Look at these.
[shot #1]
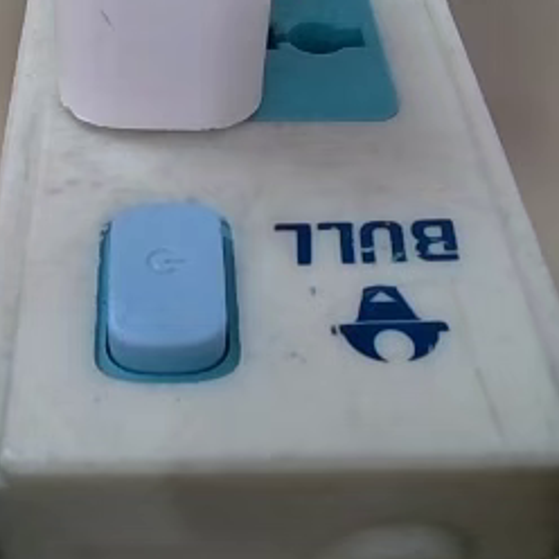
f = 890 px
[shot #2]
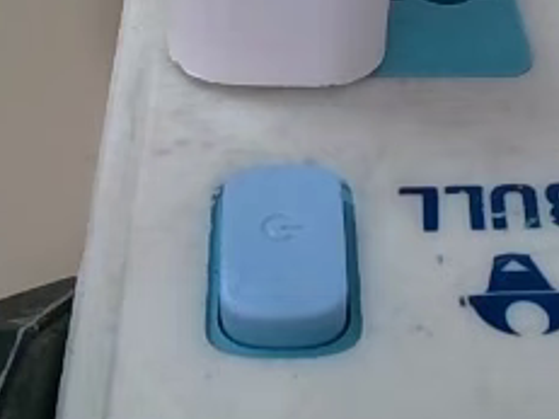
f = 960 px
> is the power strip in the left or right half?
Right.
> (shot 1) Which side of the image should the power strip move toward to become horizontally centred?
Left.
